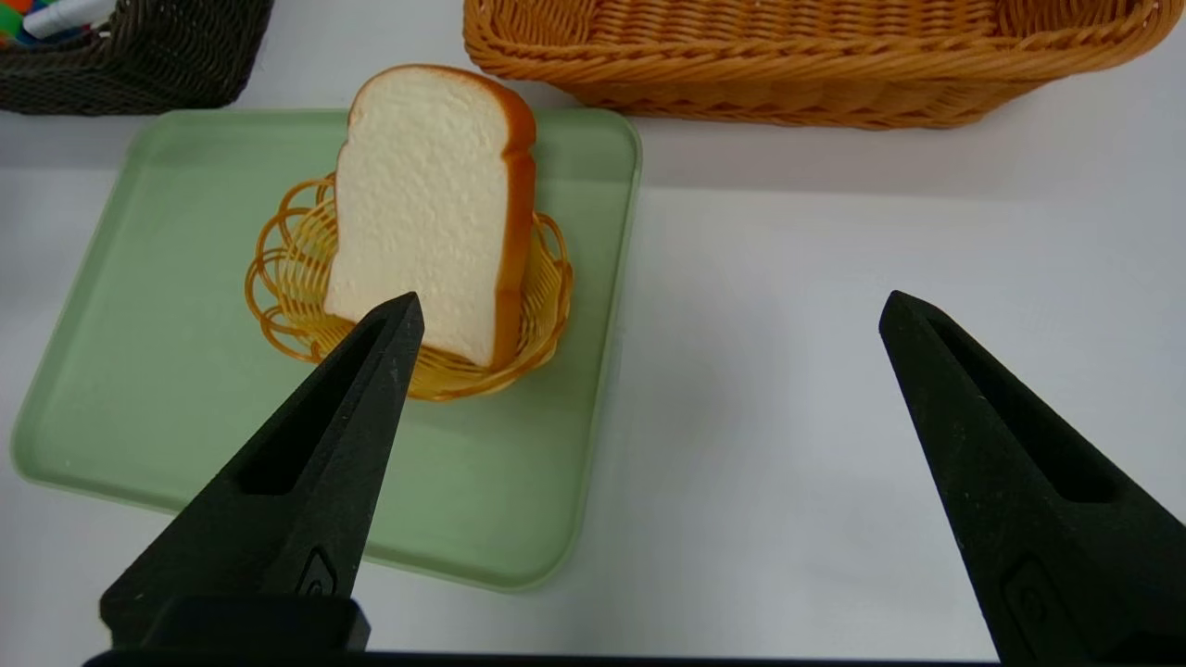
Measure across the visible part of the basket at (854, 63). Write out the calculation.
Actual size ≈ 25.8 cm
Edges: (477, 64), (1118, 64)
Size in pixels = 1118 - 477 = 641 px
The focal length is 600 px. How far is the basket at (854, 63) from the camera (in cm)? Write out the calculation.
Distance from the camera = focal length * actual size / size in pixels = 600 * 25.8 / 641 = 24.1 cm
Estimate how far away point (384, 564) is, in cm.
31.2
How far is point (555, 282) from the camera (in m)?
0.292
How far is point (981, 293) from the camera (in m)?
0.285
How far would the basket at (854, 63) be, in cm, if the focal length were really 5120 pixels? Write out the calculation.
Distance from the camera = focal length * actual size / size in pixels = 5120 * 25.8 / 641 = 206.1 cm
